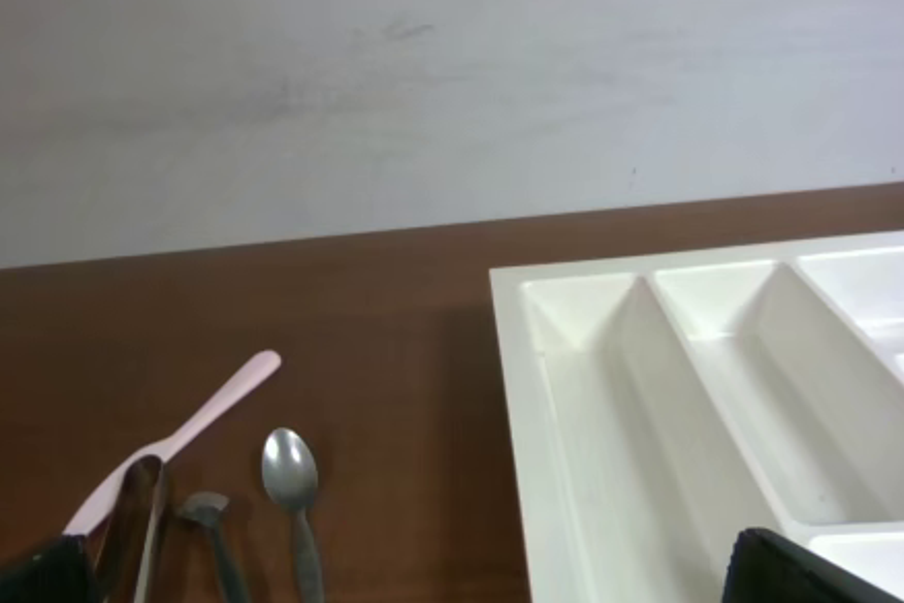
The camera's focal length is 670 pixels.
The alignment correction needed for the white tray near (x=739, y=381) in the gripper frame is 185 millimetres to the right and 121 millimetres down.
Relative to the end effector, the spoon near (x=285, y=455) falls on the left.
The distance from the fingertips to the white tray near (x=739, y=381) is 342 millimetres.
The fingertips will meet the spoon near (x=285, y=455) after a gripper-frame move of 64 millimetres to the left, 128 millimetres down and 200 millimetres forward.
